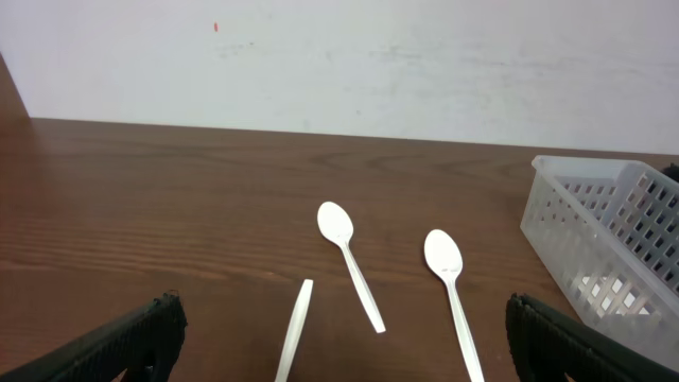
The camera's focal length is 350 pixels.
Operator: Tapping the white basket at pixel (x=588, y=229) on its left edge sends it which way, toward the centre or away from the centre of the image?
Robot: away from the centre
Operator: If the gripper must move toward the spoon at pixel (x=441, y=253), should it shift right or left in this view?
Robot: right
